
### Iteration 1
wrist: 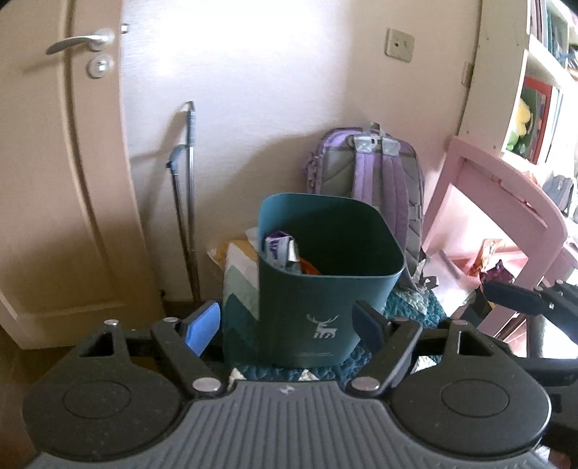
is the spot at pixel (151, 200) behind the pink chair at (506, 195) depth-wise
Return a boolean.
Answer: True
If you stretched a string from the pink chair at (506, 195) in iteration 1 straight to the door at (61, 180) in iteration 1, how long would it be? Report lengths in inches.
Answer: 45.1
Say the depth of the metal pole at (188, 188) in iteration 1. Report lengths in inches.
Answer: 26.3

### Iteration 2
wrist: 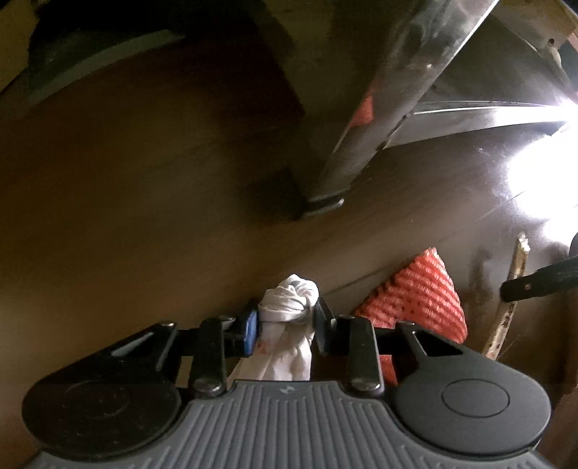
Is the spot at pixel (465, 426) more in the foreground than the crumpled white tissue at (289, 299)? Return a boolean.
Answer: True
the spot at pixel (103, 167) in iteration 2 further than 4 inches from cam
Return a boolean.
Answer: True
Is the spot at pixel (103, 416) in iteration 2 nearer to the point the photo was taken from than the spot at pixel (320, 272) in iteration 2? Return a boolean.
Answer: True
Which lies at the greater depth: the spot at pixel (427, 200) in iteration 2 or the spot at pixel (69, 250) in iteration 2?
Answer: spot at pixel (427, 200) in iteration 2
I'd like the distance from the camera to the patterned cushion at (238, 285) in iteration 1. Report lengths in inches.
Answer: 26.9
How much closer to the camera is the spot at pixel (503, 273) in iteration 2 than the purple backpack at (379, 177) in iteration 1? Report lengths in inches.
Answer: 16.5
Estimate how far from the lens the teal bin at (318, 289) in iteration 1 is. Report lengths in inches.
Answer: 13.6
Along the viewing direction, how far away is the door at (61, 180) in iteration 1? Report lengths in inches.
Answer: 19.1
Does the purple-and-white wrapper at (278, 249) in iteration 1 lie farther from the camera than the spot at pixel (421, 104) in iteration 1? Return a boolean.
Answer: False
